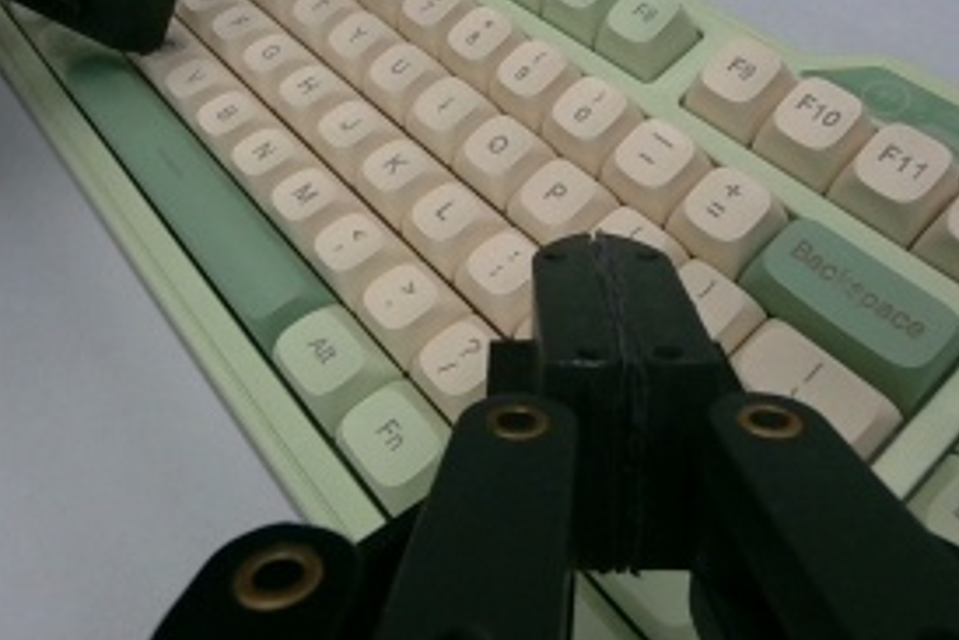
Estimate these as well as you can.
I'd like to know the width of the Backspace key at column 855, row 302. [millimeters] It's about 17 mm across.
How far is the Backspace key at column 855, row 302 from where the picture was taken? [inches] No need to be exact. Maybe 5 in.
